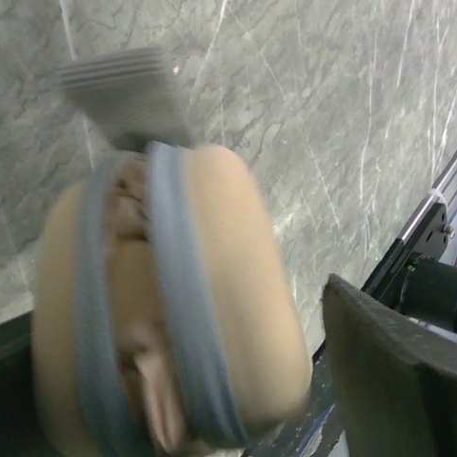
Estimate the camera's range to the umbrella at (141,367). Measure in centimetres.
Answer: 7.7
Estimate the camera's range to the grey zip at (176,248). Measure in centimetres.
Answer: 8.2
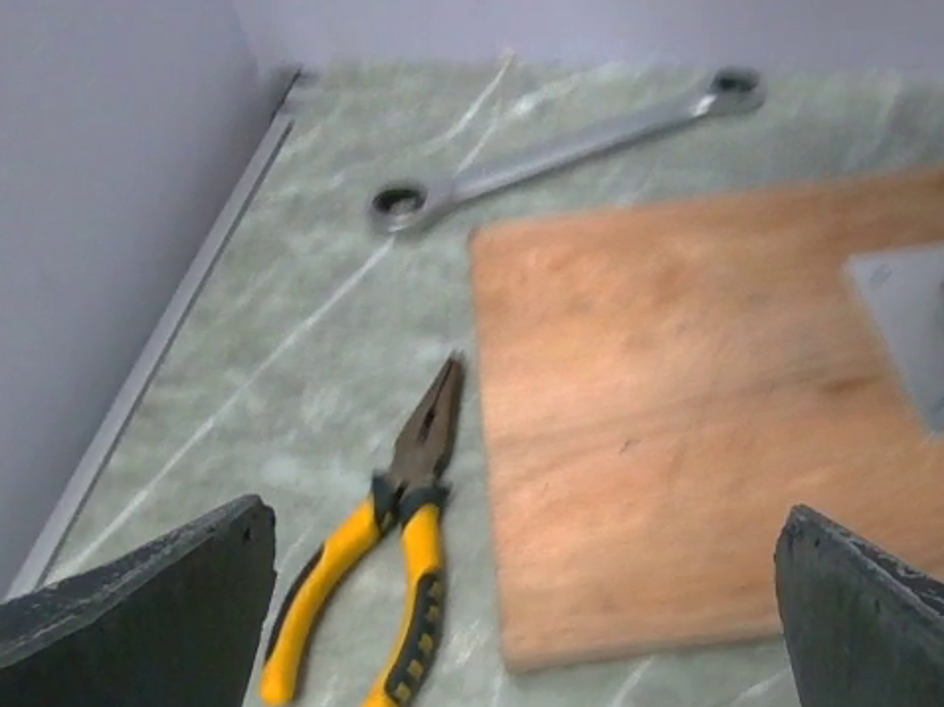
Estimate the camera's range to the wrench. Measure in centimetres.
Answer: 46.4
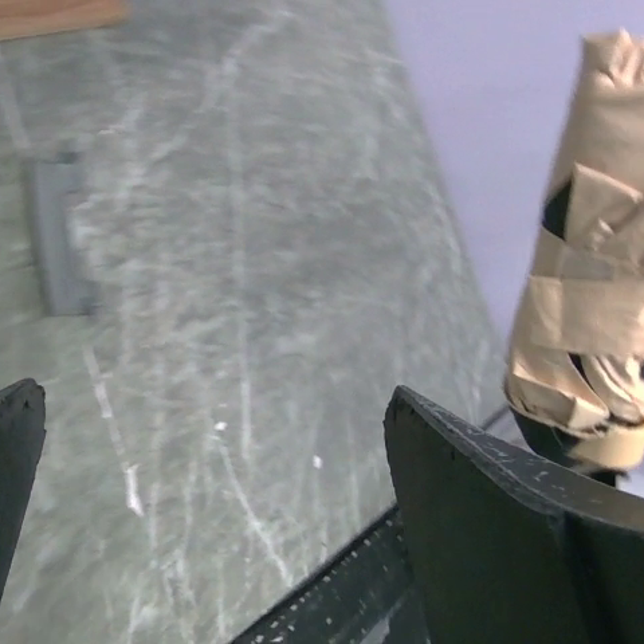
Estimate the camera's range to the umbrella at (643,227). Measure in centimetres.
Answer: 19.5
